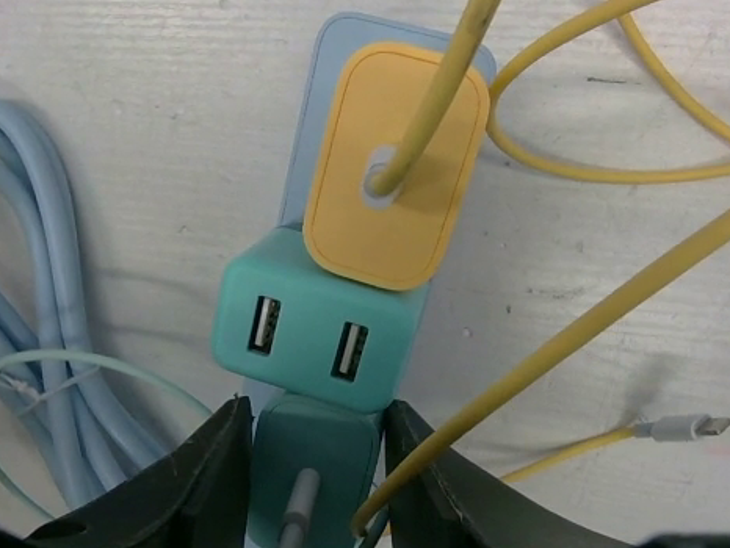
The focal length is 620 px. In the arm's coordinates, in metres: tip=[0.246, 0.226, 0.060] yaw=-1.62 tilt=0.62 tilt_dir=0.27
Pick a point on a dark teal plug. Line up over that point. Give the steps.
Dark teal plug: pixel (315, 445)
Going straight down, the gripper lands at: (318, 415)
Offset right in the picture ≈ 0.003 m
Offset up in the picture ≈ 0.001 m
Picture right, in the arm's axes = (cos(yaw), sin(yaw)) = (cos(-1.62), sin(-1.62)) = (-0.049, -0.999)
Picture up, in the arm's axes = (-sin(yaw), cos(yaw)) = (0.999, -0.049)
Move = offset right × picture right + offset up × picture up = 0.003 × (-0.049, -0.999) + 0.001 × (0.999, -0.049) = (0.001, -0.003) m
Goal = tip + move = (0.246, 0.226) + (0.001, -0.003) = (0.247, 0.223) m
Length of the move = √(0.001² + (-0.003)²) = 0.003 m
Lined up before moving (within 0.02 m)? 0.003 < 0.02, so yes
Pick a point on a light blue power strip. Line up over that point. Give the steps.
Light blue power strip: pixel (328, 41)
Going straight down, the gripper lands at: (318, 415)
Offset right in the picture ≈ -0.004 m
Offset up in the picture ≈ 0.088 m
Picture right, in the arm's axes = (cos(yaw), sin(yaw)) = (cos(-1.62), sin(-1.62)) = (-0.049, -0.999)
Picture up, in the arm's axes = (-sin(yaw), cos(yaw)) = (0.999, -0.049)
Move = offset right × picture right + offset up × picture up = -0.004 × (-0.049, -0.999) + 0.088 × (0.999, -0.049) = (0.088, 0.000) m
Goal = tip + move = (0.246, 0.226) + (0.088, 0.000) = (0.334, 0.226) m
Length of the move = √(0.088² + 0.000²) = 0.088 m
Lined up before moving (within 0.02 m)? 0.088 ≥ 0.02, so no
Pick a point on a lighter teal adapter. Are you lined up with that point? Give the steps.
Lighter teal adapter: pixel (315, 332)
Going straight down, the gripper lands at: (318, 415)
Offset right in the picture ≈ 0.005 m
Offset up in the picture ≈ 0.027 m
Picture right, in the arm's axes = (cos(yaw), sin(yaw)) = (cos(-1.62), sin(-1.62)) = (-0.049, -0.999)
Picture up, in the arm's axes = (-sin(yaw), cos(yaw)) = (0.999, -0.049)
Move = offset right × picture right + offset up × picture up = 0.005 × (-0.049, -0.999) + 0.027 × (0.999, -0.049) = (0.027, -0.006) m
Goal = tip + move = (0.246, 0.226) + (0.027, -0.006) = (0.273, 0.220) m
Length of the move = √(0.027² + (-0.006)²) = 0.028 m
Lined up (within 0.02 m)? 0.028 ≥ 0.02, so no
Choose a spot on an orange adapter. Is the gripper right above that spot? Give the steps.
Orange adapter: pixel (383, 243)
Going straight down, the gripper lands at: (318, 415)
Offset right in the picture ≈ 0.017 m
Offset up in the picture ≈ 0.045 m
Picture right, in the arm's axes = (cos(yaw), sin(yaw)) = (cos(-1.62), sin(-1.62)) = (-0.049, -0.999)
Picture up, in the arm's axes = (-sin(yaw), cos(yaw)) = (0.999, -0.049)
Move = offset right × picture right + offset up × picture up = 0.017 × (-0.049, -0.999) + 0.045 × (0.999, -0.049) = (0.044, -0.019) m
Goal = tip + move = (0.246, 0.226) + (0.044, -0.019) = (0.290, 0.207) m
Length of the move = √(0.044² + (-0.019)²) = 0.048 m
Lined up (within 0.02 m)? 0.048 ≥ 0.02, so no
